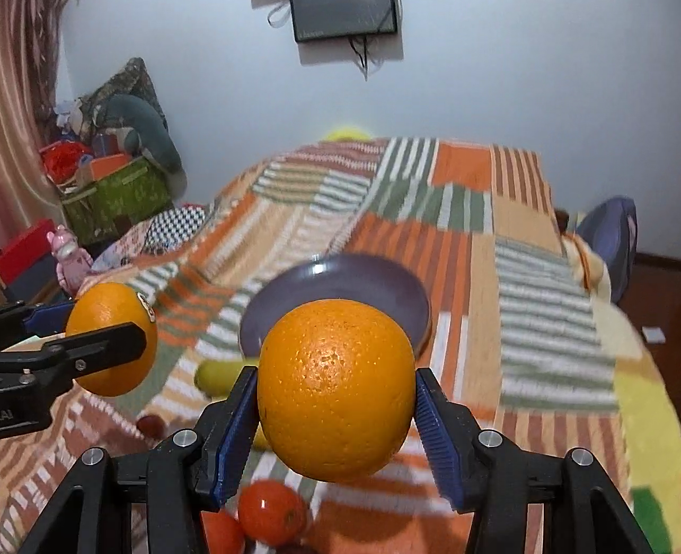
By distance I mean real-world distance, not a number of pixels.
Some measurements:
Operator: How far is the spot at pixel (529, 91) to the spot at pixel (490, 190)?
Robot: about 913mm
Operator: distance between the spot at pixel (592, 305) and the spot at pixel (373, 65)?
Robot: about 1190mm
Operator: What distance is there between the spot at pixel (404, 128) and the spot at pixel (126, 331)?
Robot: about 1331mm
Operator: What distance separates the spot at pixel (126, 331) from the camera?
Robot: about 126mm
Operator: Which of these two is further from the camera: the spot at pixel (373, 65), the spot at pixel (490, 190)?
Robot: the spot at pixel (373, 65)
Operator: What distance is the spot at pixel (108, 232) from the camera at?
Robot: about 1263mm
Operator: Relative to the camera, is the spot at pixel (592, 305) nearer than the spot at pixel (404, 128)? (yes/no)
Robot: yes
